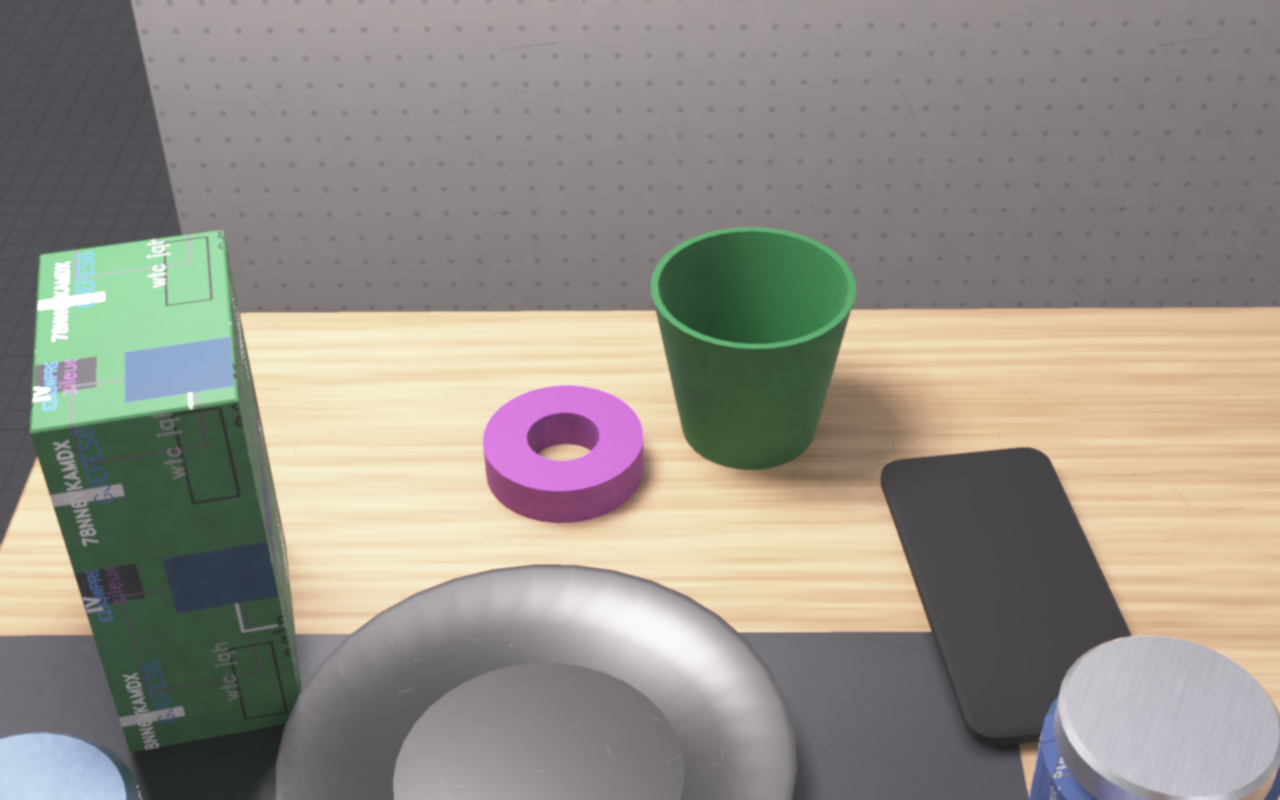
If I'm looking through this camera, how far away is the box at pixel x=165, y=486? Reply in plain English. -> I'd estimate 23.3 inches.
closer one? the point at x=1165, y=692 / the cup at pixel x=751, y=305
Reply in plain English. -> The point at x=1165, y=692 is closest.
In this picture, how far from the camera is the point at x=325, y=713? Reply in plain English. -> Approximately 26.1 inches.
